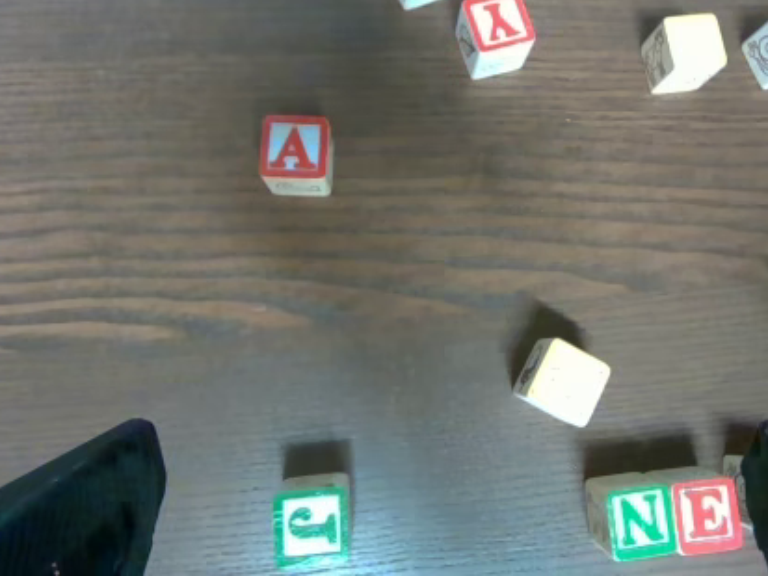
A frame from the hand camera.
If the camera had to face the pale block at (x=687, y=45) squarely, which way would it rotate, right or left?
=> right
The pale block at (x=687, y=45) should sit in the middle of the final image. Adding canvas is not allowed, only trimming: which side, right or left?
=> left
